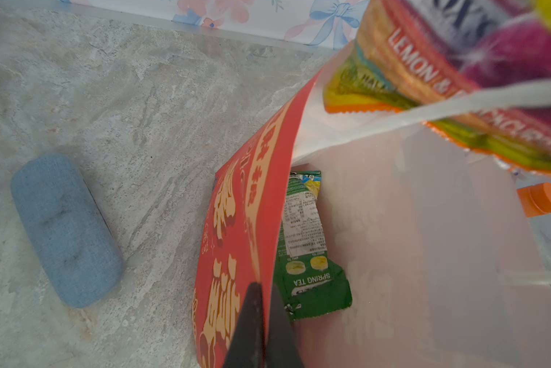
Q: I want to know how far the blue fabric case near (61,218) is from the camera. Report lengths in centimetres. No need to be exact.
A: 25
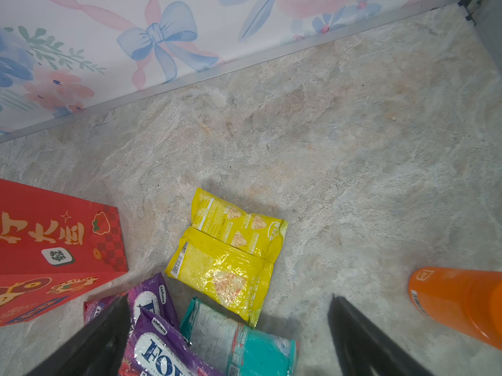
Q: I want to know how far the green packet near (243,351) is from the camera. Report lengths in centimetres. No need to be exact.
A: 24
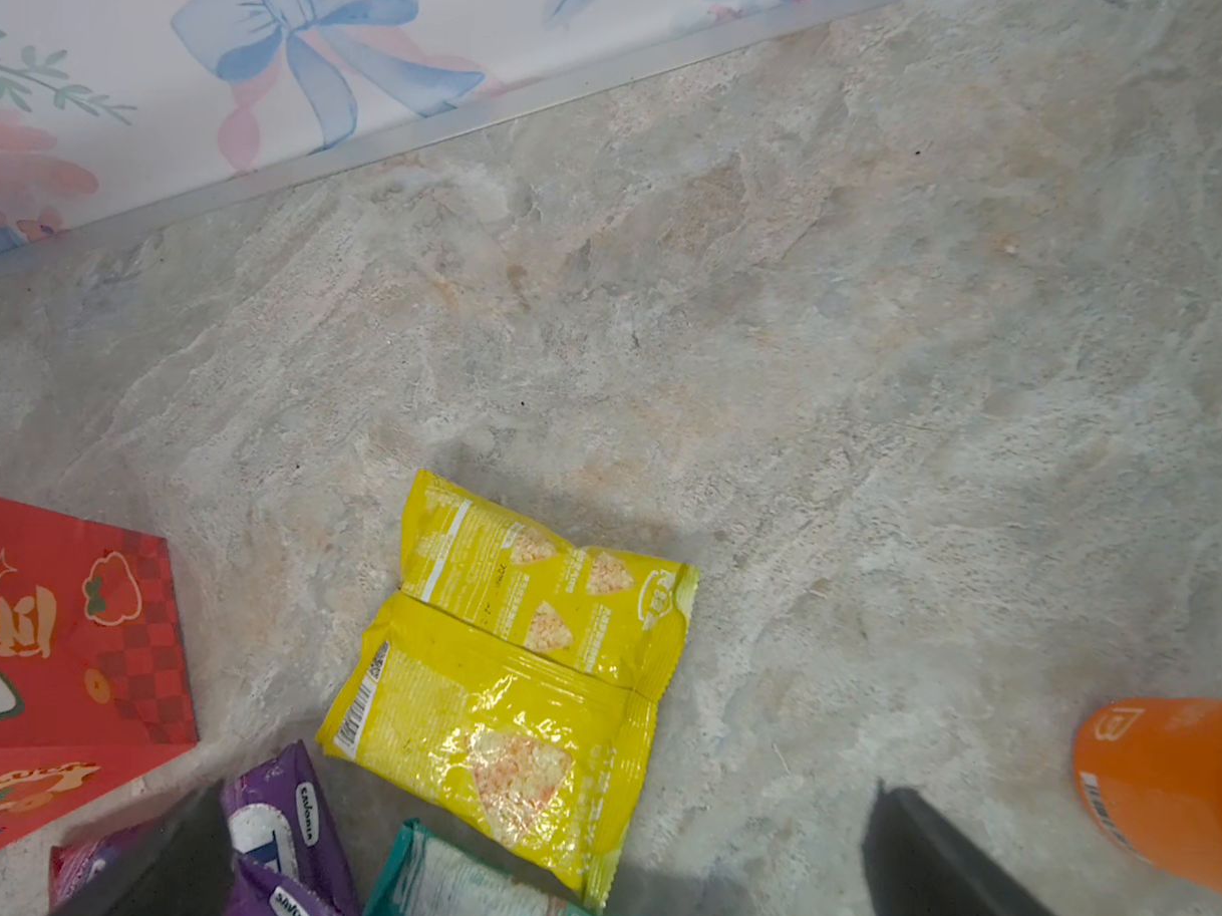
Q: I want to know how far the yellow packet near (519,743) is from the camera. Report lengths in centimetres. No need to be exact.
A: 27
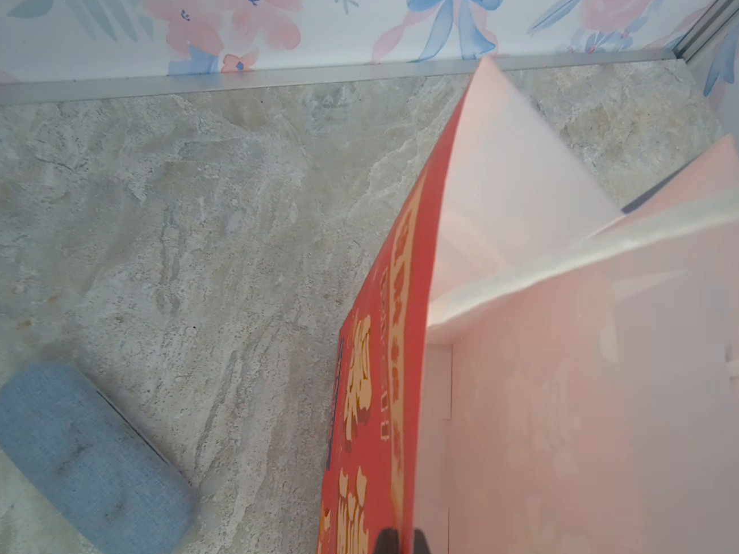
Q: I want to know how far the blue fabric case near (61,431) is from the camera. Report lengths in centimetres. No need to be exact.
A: 26
